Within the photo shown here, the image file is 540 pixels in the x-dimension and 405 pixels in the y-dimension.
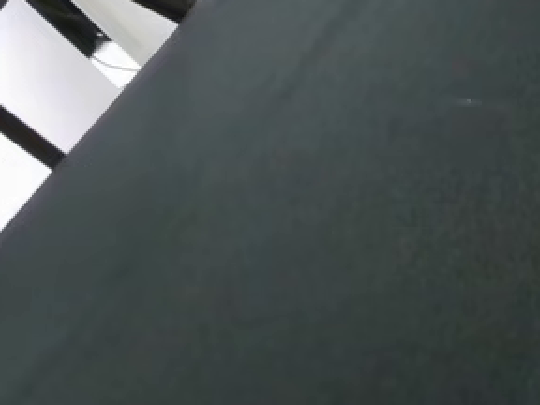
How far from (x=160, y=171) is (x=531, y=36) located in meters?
0.224

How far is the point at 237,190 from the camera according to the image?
407 millimetres

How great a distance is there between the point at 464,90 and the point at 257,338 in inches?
3.58

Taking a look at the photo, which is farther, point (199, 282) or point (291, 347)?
point (199, 282)

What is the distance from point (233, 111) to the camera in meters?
0.489

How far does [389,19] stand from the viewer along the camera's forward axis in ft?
1.386

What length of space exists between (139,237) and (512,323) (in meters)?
0.255

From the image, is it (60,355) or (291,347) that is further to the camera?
(60,355)

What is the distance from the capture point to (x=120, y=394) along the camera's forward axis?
346 mm

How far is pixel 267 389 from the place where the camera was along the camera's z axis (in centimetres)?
27.7

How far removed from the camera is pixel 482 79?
12.52 inches

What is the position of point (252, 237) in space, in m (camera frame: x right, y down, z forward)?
(-0.006, 0.011, 0.362)

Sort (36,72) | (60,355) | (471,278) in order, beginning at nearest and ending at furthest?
(471,278) < (60,355) < (36,72)

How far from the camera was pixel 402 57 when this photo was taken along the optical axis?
15.01 inches

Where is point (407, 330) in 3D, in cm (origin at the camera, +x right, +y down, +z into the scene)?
(3.0, 2.8, 24.8)

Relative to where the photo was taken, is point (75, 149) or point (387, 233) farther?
point (75, 149)

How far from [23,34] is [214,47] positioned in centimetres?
254.8

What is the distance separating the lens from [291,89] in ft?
1.475

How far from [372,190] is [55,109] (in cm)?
288.3

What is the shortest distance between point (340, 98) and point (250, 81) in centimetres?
11.3

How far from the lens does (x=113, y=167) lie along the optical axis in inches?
22.65

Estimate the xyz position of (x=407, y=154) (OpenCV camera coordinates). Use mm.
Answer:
(38, -14, 319)

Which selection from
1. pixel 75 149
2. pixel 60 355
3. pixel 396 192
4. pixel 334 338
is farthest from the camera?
pixel 75 149
